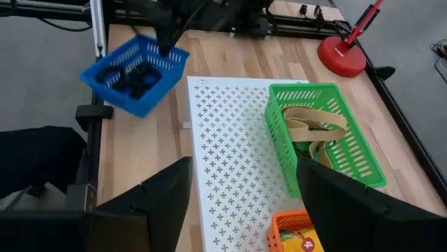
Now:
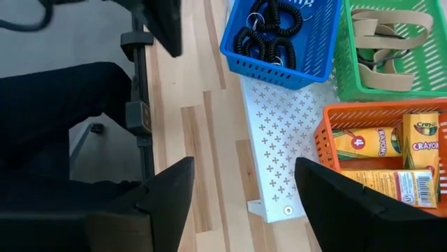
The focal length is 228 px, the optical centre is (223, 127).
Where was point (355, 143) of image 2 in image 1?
[305, 245]
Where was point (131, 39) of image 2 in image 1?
[88, 112]
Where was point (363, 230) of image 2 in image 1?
on the gripper
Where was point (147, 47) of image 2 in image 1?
[104, 120]
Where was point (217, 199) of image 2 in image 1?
out of view
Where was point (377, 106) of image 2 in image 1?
hidden
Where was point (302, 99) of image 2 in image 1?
[255, 193]
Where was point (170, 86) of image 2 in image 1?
[124, 163]
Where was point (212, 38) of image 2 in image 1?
[173, 116]
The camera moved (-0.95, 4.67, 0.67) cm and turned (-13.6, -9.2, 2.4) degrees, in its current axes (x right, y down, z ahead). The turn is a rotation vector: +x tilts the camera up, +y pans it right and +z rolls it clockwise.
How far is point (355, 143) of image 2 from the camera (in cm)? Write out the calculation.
Match in image 1: (305, 245)
Lens distortion: small
With the camera's turn undone = (305, 245) rotated by (13.6, 9.2, -2.4) degrees = (344, 184)
Disparity in y = 184 - 143 = 41 px
Pixels from centre = 184 - 127 = 57 px
Depth = (focal length × move down - pixels from centre × move ahead) / disparity = (228 × 4.67 - 57 × 0.67) / 41 = (1064.76 - 38.19) / 41 = 1026.57 / 41 = 25.0 cm
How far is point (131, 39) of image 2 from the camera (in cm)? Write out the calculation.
Match in image 1: (88, 112)
Lens distortion: small
With the camera's turn undone = (88, 112) rotated by (13.6, 9.2, -2.4) degrees = (128, 64)
Disparity in y = 64 - 39 = 25 px
Pixels from centre = 64 - 127 = -63 px
Depth = (focal length × move down - pixels from centre × move ahead) / disparity = (228 × 4.67 - (-63) × 0.67) / 25 = (1064.76 - (-42.21)) / 25 = 1106.97 / 25 = 44.3 cm
